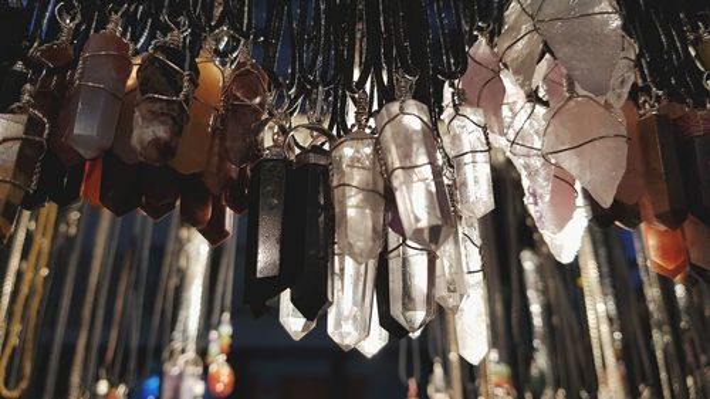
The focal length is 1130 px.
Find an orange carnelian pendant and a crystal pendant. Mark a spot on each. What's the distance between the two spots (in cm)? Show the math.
Orange carnelian pendant: pixel (200, 117), depth ~ 29.9 cm
Crystal pendant: pixel (310, 225), depth ~ 28.5 cm
Gap across the image ~ 4.1 cm
Depth gap = 29.9 - 28.5 = 1.4 cm
Straight-line distance = sqrt(gap across the image**2 + depth gap**2) = sqrt(4.1**2 + 1.4**2) = 4.3 cm
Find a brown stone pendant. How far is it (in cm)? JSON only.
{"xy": [98, 91], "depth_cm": 29.0}
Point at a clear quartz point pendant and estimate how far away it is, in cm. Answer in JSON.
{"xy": [415, 169], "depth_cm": 27.8}
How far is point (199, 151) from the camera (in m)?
0.292
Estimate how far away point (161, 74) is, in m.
0.291
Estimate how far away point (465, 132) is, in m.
0.304
